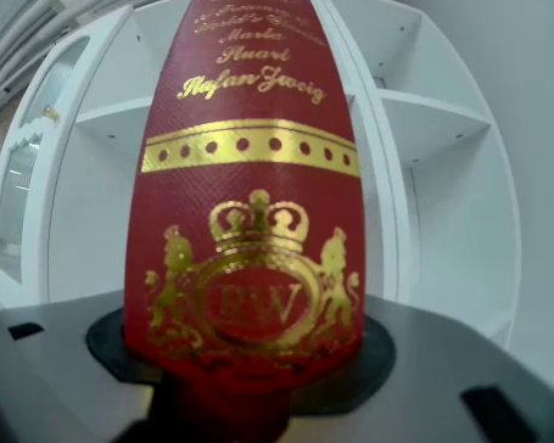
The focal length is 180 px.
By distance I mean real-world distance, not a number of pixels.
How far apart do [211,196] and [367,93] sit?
0.181 meters

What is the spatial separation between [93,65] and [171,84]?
1.059 ft

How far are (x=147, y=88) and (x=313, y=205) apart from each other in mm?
488

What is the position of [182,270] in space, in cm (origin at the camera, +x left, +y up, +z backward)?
(2.7, -1.5, -4.9)

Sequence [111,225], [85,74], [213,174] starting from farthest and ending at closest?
1. [111,225]
2. [85,74]
3. [213,174]

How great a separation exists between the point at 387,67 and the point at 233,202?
56.5 centimetres

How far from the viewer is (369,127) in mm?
147

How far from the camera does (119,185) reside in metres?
0.260

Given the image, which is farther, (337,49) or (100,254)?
(100,254)

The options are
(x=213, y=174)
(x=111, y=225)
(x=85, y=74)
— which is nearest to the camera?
(x=213, y=174)

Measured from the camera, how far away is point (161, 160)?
0.160 ft

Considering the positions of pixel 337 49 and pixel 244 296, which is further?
pixel 337 49

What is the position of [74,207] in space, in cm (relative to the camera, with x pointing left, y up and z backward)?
(28.4, 0.8, -16.5)

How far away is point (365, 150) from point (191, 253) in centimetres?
16.7

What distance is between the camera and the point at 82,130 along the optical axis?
15.1 cm

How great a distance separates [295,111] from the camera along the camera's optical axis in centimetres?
5.3

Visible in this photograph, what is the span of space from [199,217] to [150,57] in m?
0.509

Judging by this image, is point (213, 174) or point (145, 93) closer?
point (213, 174)

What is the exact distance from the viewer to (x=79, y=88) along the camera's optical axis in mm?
126

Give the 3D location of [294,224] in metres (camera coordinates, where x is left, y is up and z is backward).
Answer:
(-0.005, -0.001, -0.053)

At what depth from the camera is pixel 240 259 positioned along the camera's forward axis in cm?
5.1

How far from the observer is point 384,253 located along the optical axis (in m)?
0.149

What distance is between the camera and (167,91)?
1.94 inches
